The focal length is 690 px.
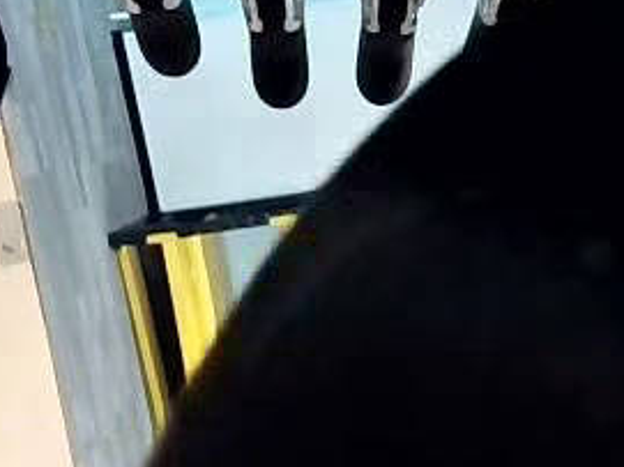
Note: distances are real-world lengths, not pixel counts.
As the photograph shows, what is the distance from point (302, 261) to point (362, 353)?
12mm

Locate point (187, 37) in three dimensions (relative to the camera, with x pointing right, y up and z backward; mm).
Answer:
(-29, 46, -165)

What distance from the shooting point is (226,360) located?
6.9cm

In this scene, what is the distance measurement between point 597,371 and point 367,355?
0.062 feet

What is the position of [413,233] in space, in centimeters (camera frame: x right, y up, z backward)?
(0.9, 0.0, -6.2)

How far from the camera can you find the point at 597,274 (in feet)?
0.175

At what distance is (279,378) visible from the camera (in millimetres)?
63

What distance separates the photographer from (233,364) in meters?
0.068

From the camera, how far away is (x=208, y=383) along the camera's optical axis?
0.070 metres

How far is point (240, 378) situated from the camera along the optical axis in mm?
66

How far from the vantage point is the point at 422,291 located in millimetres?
59

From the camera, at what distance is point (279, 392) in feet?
0.210

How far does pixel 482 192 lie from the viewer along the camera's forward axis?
0.198 feet

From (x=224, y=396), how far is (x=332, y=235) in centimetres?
1.8

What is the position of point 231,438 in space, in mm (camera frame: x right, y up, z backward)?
(-7, -18, -64)
